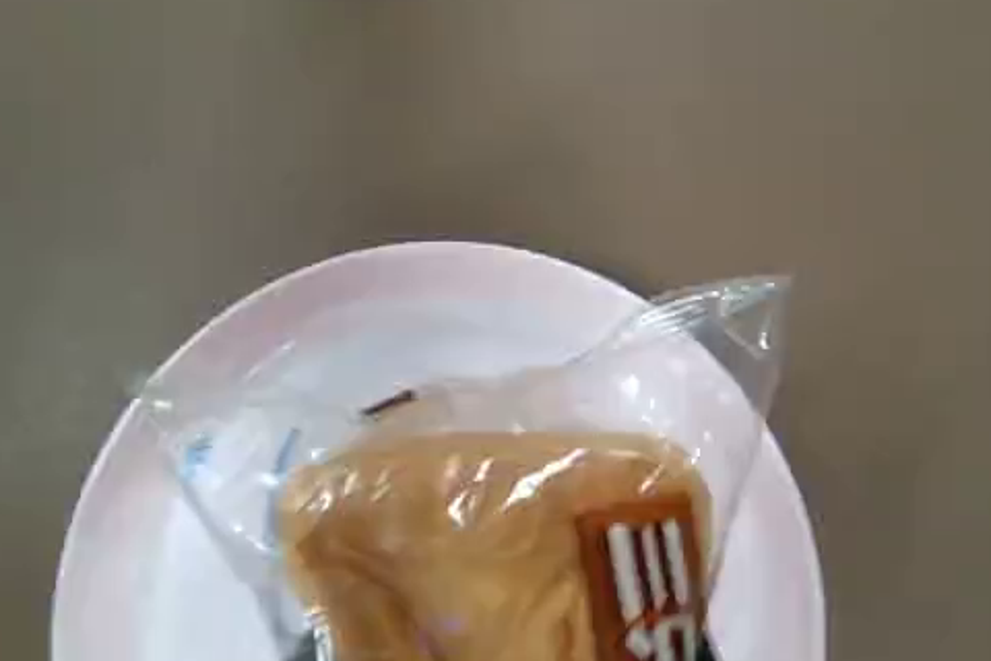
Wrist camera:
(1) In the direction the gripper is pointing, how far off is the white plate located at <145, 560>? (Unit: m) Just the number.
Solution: 0.048
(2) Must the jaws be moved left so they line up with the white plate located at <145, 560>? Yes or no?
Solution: Yes.
